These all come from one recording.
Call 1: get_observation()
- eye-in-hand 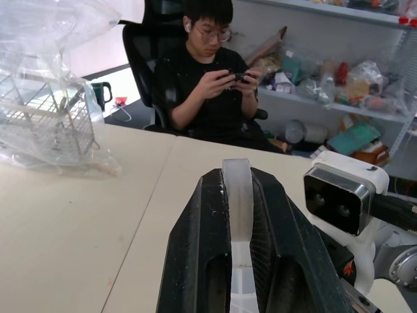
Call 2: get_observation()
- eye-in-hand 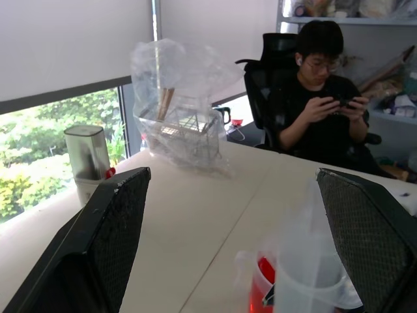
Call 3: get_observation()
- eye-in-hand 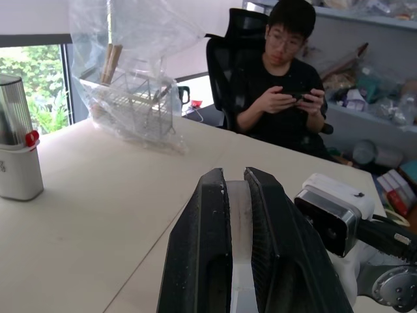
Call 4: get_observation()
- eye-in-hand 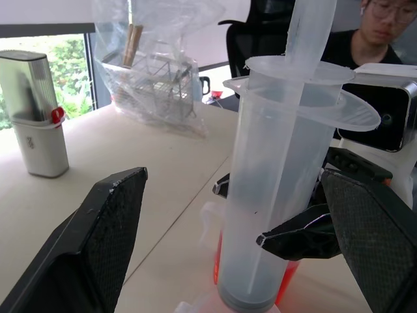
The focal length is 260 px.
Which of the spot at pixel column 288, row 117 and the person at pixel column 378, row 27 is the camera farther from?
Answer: person at pixel column 378, row 27
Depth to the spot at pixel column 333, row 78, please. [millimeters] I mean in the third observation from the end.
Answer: 1175
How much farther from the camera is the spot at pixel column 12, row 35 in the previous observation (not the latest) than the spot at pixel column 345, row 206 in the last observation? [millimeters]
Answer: 584
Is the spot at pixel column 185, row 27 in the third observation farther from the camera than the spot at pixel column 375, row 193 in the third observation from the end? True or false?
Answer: true
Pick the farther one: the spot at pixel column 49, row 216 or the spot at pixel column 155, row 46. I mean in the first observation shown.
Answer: spot at pixel column 155, row 46
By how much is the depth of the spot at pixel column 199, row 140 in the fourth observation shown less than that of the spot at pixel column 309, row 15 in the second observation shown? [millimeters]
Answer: 884
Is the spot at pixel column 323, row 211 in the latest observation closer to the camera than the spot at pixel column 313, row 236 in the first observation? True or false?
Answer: false
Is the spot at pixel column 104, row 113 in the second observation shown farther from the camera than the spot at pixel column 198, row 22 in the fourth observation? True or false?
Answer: true
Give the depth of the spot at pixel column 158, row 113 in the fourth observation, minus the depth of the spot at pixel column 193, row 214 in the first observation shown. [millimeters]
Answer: 497
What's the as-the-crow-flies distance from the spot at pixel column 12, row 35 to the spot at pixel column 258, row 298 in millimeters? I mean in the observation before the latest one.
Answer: 880
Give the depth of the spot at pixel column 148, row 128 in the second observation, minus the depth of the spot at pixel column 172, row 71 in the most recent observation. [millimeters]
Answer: 129
